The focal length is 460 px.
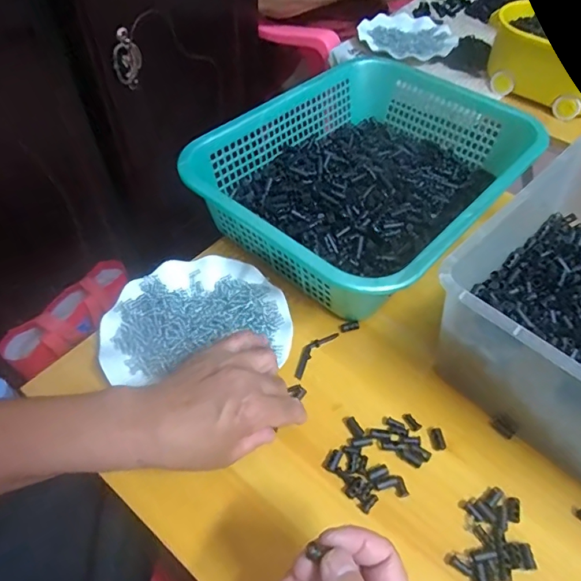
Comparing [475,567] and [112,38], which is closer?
[475,567]

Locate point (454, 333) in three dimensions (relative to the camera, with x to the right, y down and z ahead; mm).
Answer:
(142, 37, 400)

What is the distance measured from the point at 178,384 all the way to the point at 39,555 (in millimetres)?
220

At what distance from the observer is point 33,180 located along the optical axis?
2.380ft

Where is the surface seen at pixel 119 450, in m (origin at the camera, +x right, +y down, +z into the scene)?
(-0.120, 0.112, 0.324)

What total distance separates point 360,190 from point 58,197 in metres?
0.521

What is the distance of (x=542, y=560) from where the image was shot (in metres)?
0.360

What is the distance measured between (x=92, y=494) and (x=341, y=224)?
37.1cm

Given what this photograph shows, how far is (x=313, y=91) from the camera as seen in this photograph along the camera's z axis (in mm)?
625

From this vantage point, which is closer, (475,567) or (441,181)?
(475,567)

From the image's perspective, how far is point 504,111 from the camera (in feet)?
1.958

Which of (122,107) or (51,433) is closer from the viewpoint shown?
(51,433)

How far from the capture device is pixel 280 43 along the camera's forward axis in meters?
0.948

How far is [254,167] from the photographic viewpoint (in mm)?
599

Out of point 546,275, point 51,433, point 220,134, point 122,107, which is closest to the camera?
point 51,433

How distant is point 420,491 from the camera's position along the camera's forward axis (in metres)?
0.388

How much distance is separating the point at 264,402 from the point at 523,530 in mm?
236

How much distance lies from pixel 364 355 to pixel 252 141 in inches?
11.87

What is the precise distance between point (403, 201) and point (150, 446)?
38.0 cm

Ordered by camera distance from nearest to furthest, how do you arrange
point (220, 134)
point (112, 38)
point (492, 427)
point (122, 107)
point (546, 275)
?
point (492, 427), point (546, 275), point (220, 134), point (112, 38), point (122, 107)

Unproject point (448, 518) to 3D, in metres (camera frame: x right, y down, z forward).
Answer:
(0.129, 0.186, 0.376)

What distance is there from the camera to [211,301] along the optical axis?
0.485 meters

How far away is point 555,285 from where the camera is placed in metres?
0.470
